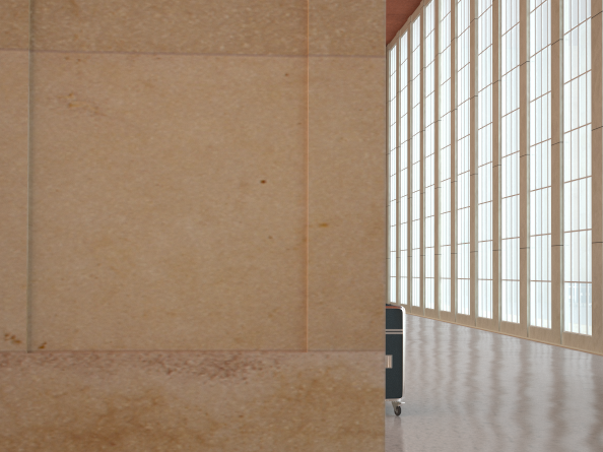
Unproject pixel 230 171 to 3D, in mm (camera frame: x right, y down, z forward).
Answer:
(-494, -382, 6278)

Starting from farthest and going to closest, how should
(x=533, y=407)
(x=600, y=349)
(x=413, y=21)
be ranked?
(x=413, y=21)
(x=600, y=349)
(x=533, y=407)

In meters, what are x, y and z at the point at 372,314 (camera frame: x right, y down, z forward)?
(0.49, 0.62, 6.29)

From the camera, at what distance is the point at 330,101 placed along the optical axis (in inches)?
250

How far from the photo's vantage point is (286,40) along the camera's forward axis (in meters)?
6.36

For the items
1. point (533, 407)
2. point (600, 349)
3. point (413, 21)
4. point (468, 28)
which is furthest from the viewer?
point (413, 21)

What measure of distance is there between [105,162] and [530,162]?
97.5 ft

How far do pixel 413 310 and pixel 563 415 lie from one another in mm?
40323

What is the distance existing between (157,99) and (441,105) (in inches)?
1669

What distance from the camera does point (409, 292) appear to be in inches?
2113

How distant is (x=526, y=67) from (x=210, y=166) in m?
30.0

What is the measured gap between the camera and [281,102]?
6.34m

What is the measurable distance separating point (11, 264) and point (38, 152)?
2.59 feet

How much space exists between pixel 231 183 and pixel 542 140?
28.4 m

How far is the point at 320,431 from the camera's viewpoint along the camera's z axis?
6216 millimetres

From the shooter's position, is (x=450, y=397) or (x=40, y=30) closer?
(x=40, y=30)

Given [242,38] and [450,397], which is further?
[450,397]

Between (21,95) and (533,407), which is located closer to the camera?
(21,95)

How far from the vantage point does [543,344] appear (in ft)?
82.6

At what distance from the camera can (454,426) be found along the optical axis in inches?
462

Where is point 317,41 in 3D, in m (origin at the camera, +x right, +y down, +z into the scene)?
(0.11, -1.29, 6.35)

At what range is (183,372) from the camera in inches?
242

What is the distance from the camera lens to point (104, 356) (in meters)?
6.09
